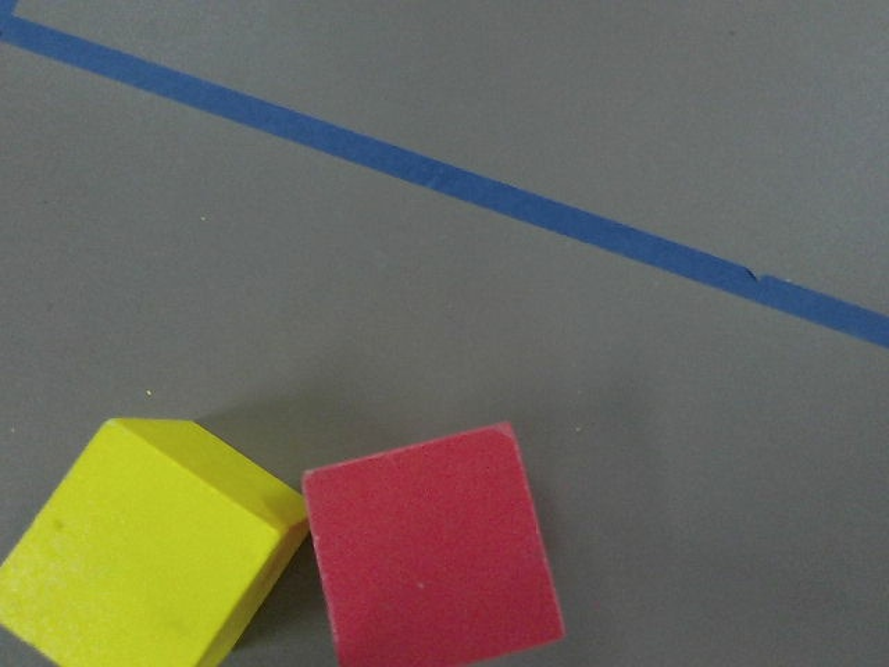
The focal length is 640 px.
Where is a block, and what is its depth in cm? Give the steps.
Position in the image: (436, 577)
Edge pixels: (322, 583), (538, 529)
Size in the image = sqrt((538 - 322)**2 + (583 - 529)**2) = 223 px
Physical size ~ 4.9 cm
Depth = focal length * physical size / size in the image = 640 * 4.9 / 223 = 14.1 cm
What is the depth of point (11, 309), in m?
0.203
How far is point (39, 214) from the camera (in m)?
0.207
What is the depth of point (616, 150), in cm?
21.0
